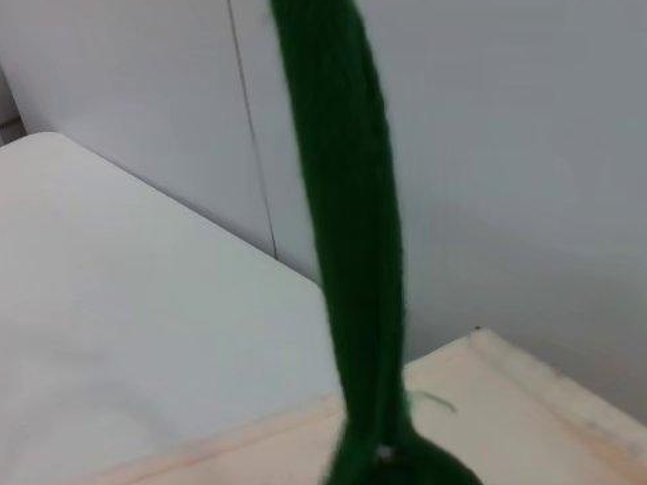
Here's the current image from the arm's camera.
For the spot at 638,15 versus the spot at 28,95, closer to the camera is the spot at 638,15.
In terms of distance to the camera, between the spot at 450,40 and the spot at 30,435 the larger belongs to the spot at 30,435.
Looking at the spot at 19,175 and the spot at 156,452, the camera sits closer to the spot at 156,452.
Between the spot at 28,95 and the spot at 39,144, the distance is 5.8 cm.
